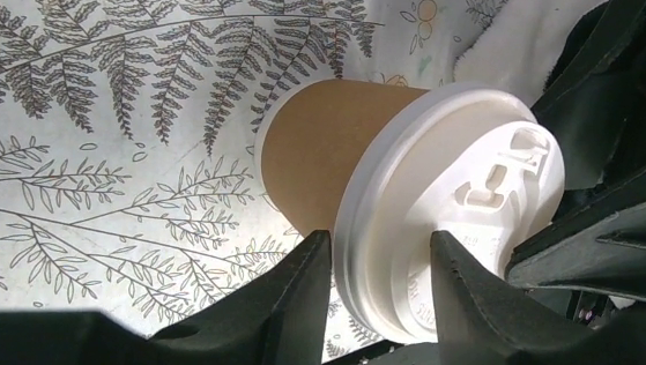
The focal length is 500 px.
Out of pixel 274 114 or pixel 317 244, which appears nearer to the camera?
pixel 317 244

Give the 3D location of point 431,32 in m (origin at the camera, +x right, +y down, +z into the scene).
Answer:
(0.056, -0.077, 0.247)

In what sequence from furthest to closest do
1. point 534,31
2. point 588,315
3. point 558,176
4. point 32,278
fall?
point 588,315 > point 534,31 > point 32,278 > point 558,176

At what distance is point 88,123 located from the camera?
7.01 inches

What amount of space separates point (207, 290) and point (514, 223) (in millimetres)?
136

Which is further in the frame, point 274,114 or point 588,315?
point 588,315

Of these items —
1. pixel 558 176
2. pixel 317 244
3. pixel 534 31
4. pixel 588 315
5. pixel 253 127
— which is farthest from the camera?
pixel 588 315

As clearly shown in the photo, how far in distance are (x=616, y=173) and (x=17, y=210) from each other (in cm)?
23.5

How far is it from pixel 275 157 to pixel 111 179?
0.06 metres

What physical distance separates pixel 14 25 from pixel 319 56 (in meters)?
0.11

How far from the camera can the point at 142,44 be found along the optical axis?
0.18m

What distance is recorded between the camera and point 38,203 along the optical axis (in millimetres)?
179

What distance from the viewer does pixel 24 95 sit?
0.17 meters

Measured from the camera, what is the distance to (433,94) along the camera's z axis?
0.463 ft

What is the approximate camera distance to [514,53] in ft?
0.84

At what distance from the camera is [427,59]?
25.2 centimetres

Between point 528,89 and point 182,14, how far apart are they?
17.9 cm

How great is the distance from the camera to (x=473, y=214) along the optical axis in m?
0.15

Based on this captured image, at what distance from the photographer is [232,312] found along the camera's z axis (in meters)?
0.09

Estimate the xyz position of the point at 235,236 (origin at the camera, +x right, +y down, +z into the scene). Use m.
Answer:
(-0.037, 0.023, 0.224)

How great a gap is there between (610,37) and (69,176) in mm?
208

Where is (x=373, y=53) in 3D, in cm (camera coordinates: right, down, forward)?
(2.4, -6.1, 23.3)

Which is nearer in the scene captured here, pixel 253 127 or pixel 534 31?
pixel 253 127
